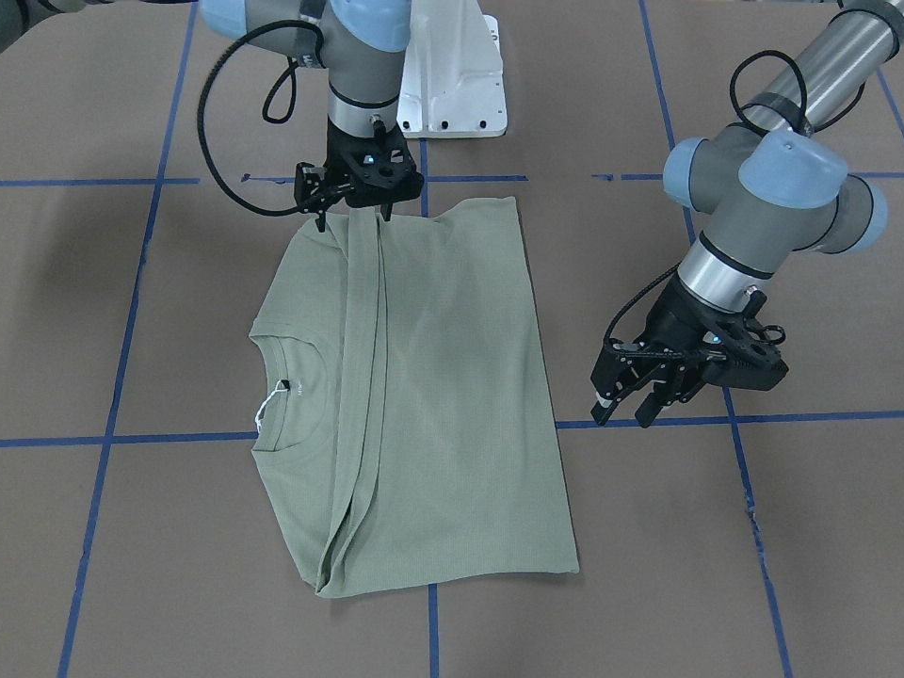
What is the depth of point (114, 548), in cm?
75.5
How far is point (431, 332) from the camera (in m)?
0.879
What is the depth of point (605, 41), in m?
1.139
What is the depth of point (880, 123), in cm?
109.0
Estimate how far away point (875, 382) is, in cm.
88.8
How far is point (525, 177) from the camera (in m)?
1.013
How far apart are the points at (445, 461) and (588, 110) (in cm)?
63.5
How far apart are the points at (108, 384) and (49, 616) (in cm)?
27.7
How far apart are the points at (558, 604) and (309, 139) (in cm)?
76.2
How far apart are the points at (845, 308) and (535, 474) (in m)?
0.519
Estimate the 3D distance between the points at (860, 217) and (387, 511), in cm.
58.7
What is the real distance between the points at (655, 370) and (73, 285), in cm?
78.1
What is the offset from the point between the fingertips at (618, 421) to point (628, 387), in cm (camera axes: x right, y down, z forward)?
-0.2, -4.2, -5.8
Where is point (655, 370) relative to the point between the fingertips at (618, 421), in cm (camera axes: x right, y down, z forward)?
2.1, -6.0, -7.4
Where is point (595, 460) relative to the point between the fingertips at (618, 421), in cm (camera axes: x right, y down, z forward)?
-0.5, 6.3, 10.4
